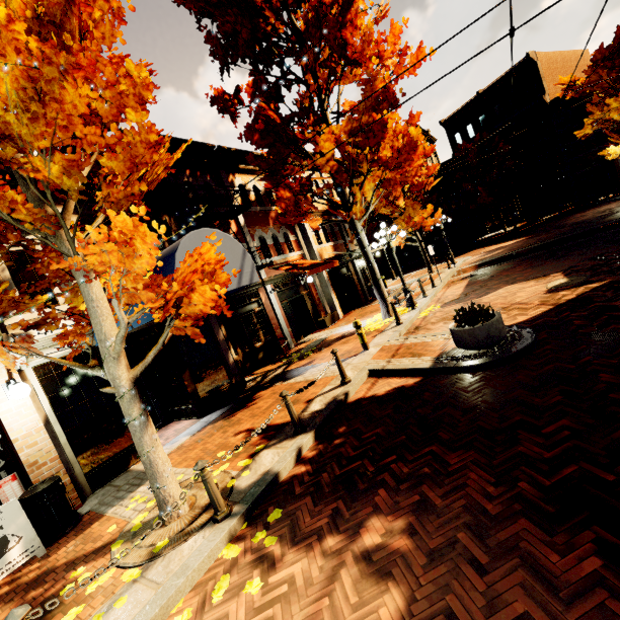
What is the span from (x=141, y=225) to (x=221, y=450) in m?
4.95

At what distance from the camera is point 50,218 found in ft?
13.8

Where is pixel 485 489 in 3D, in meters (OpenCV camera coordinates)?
(1.85, 1.90, 3.39)

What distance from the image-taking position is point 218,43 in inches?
500

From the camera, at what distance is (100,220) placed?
5.25 m

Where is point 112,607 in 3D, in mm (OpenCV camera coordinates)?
(-2181, 3298, 3570)

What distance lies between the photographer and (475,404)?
16.4ft

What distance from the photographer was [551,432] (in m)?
3.84

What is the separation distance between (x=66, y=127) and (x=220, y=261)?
2397 millimetres

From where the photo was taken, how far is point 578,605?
2.18 meters

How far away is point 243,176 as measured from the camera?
15.5m

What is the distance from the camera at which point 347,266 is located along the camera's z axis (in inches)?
821

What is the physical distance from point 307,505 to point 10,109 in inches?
226

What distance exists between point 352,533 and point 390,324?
8.94 m

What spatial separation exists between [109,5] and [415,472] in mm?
7323

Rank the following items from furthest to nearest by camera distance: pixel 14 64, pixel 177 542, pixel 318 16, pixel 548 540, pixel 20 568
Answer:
1. pixel 318 16
2. pixel 20 568
3. pixel 177 542
4. pixel 14 64
5. pixel 548 540

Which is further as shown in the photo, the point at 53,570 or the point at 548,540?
the point at 53,570

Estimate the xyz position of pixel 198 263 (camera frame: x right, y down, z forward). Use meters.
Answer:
(-1.38, -0.57, 4.02)

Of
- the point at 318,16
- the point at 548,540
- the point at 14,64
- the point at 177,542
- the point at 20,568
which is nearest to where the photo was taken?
the point at 548,540

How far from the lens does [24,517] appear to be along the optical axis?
5.27 metres

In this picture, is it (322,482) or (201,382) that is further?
(201,382)

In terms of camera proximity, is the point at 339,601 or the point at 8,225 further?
the point at 8,225

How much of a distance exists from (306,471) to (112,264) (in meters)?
3.94
